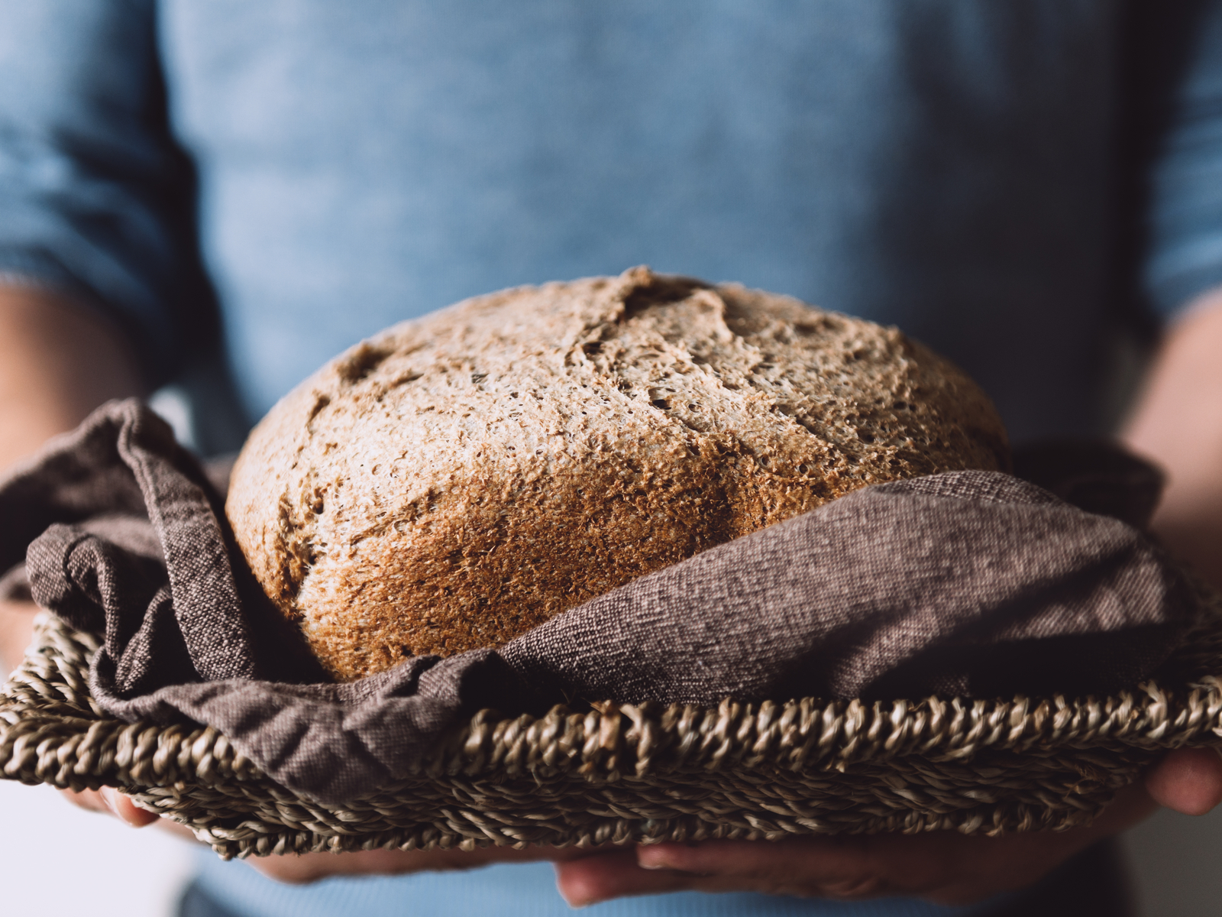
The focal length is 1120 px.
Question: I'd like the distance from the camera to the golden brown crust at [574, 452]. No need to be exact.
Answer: I'd say 0.29m.

